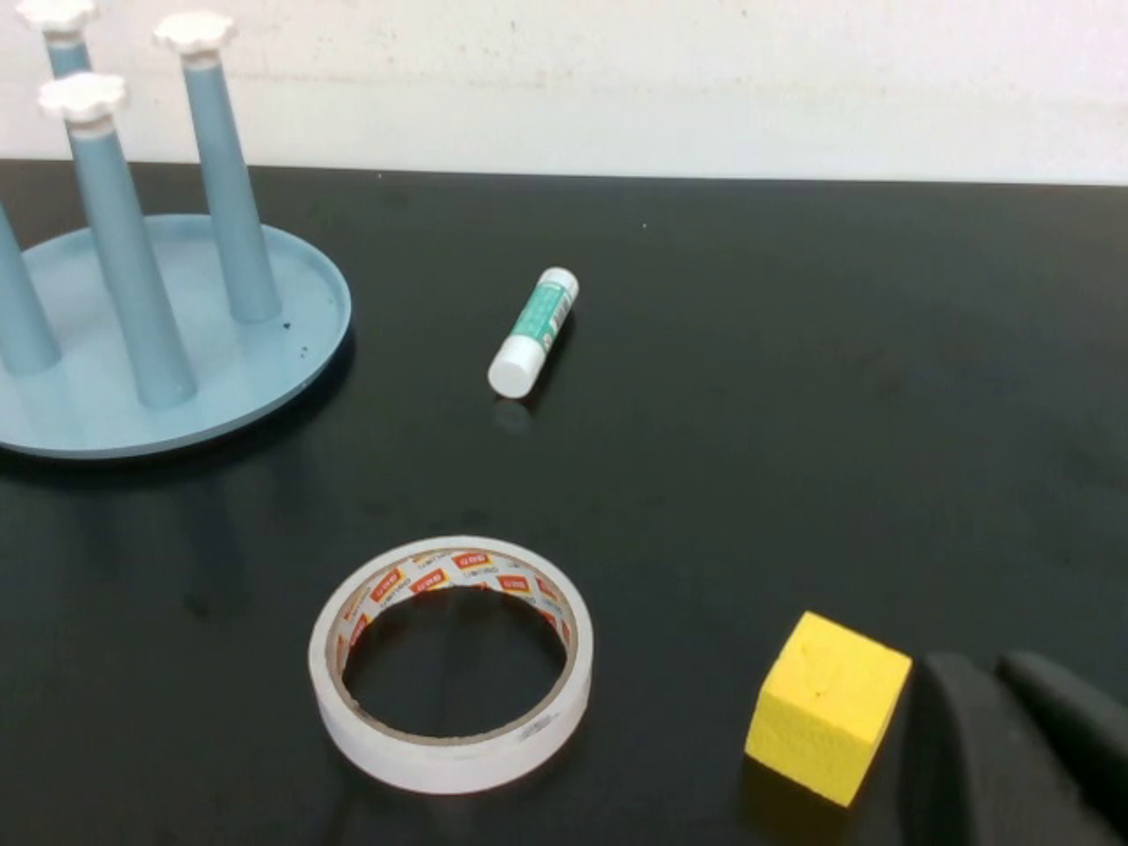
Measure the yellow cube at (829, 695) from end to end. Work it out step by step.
Actual size ≈ 5.0 cm
Edge pixels: (791, 780), (859, 632)
Size in the image = √((859 − 791)² + (780 − 632)²) = 163 px
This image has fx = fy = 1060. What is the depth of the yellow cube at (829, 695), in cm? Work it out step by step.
Distance = focal length × actual size ÷ size in the image = 1060 × 5.0 ÷ 163 = 32.5 cm
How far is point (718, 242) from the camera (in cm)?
57.5
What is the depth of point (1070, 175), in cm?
64.1
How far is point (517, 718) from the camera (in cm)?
34.7
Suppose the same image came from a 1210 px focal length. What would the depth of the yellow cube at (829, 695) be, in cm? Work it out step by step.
Distance = focal length × actual size ÷ size in the image = 1210 × 5.0 ÷ 163 = 37.1 cm
